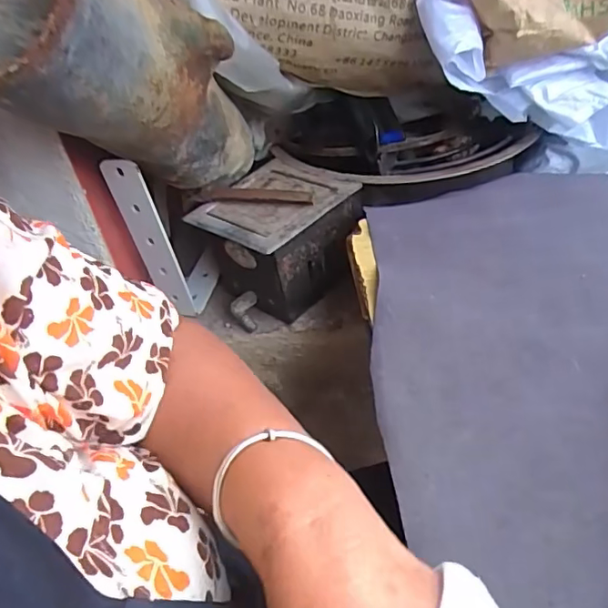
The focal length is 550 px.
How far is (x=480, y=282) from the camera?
460 millimetres

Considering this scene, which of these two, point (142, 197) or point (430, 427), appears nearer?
point (430, 427)

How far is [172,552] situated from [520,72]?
54.0cm

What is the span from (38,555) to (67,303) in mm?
108

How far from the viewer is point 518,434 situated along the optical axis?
0.349m

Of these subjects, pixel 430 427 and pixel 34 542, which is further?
pixel 430 427

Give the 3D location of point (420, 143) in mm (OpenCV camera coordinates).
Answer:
(126, -175, 594)

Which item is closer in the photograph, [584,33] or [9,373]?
[9,373]

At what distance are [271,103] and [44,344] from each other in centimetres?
42.0

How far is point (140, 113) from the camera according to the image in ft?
1.283

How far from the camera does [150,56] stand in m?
0.375

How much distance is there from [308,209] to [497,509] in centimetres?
33.0

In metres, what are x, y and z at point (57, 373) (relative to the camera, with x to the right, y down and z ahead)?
(-0.102, 0.029, 0.227)

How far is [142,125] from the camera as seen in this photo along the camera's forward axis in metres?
0.404

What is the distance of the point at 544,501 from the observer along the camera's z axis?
31.0 centimetres

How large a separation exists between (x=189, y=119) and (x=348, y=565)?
0.375m

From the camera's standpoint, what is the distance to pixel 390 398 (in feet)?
1.258

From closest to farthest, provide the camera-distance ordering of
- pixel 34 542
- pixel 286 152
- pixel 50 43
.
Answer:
pixel 34 542, pixel 50 43, pixel 286 152

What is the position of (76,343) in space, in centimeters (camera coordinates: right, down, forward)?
(-9.9, 1.7, 23.6)

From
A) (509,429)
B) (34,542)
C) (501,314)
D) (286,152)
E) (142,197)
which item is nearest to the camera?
(34,542)

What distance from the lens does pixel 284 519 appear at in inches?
8.31

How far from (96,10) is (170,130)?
132 millimetres

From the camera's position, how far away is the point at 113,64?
0.340m
